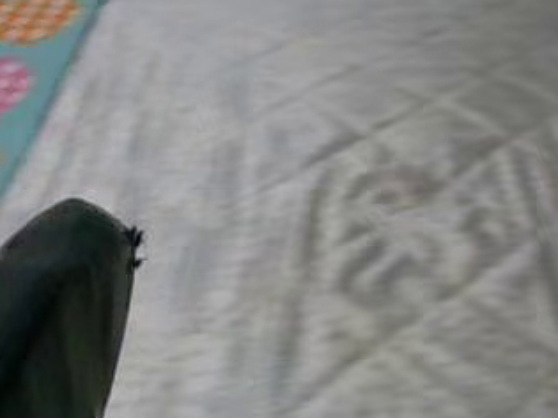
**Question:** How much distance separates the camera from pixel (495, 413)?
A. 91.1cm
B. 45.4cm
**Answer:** B

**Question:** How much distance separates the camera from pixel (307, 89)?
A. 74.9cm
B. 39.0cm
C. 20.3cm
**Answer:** A

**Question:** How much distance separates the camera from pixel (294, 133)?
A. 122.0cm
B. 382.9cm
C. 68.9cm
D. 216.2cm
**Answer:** C

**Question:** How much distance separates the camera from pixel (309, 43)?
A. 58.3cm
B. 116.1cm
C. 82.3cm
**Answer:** C

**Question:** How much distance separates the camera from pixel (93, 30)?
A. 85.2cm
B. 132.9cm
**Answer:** A

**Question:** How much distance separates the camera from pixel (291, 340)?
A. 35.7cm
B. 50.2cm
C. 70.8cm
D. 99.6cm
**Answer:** B

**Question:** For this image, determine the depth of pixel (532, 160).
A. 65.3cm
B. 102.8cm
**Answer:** A

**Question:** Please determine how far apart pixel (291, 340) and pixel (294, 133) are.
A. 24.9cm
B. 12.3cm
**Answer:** A

